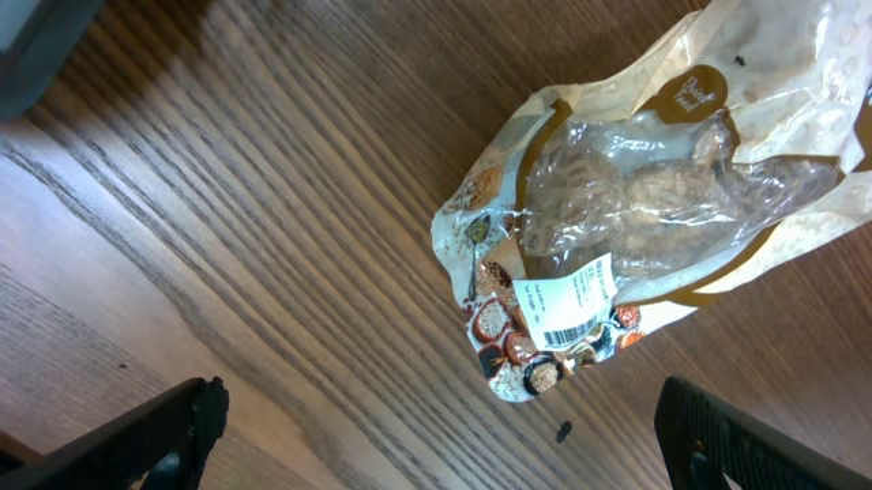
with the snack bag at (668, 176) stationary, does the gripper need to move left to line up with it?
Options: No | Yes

No

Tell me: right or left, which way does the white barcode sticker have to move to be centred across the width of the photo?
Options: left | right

left

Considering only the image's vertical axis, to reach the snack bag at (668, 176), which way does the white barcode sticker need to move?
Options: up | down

up

